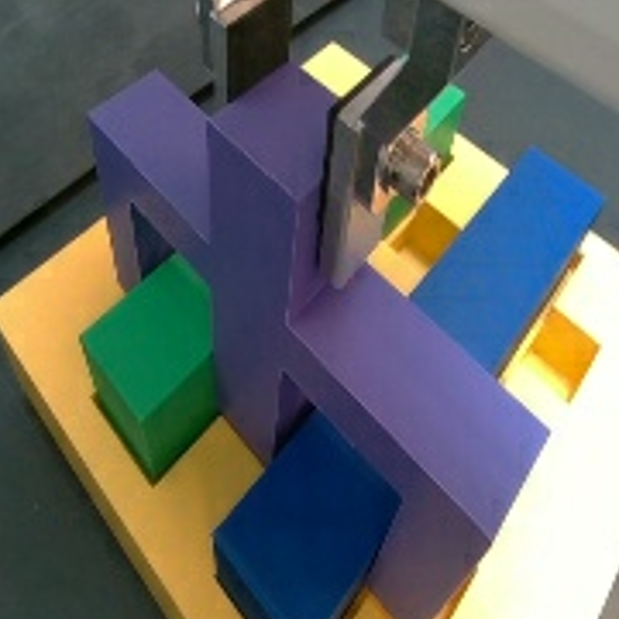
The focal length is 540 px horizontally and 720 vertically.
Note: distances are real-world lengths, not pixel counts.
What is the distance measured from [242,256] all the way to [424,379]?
0.054m

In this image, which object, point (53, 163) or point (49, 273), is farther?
point (53, 163)

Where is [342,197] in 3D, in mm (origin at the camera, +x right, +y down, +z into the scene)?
(7, -18, 117)

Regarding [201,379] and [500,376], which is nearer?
[201,379]

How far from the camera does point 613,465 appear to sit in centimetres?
21.4

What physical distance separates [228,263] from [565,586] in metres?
0.141

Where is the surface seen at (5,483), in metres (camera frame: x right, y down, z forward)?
(-0.141, 0.061, 0.237)

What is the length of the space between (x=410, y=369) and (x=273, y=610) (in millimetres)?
62

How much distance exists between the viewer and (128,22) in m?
0.340

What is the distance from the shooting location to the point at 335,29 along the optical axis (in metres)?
0.444

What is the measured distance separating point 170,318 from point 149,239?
0.091 feet

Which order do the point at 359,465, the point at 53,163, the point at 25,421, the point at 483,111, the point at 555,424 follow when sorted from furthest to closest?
the point at 483,111
the point at 53,163
the point at 25,421
the point at 555,424
the point at 359,465

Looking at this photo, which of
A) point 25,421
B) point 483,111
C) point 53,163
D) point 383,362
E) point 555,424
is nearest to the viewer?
point 383,362

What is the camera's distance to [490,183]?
0.936ft

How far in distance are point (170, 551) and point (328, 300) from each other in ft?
0.288

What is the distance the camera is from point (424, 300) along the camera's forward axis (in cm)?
20.8

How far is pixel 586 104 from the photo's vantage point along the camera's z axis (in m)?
0.422

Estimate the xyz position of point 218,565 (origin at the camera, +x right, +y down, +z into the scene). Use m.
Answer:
(-0.028, 0.060, 0.165)

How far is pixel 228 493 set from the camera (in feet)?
0.629

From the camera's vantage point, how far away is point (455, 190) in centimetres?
28.1

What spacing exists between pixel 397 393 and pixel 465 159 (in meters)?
0.181

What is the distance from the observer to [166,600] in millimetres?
188

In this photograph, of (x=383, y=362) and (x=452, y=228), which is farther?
(x=452, y=228)
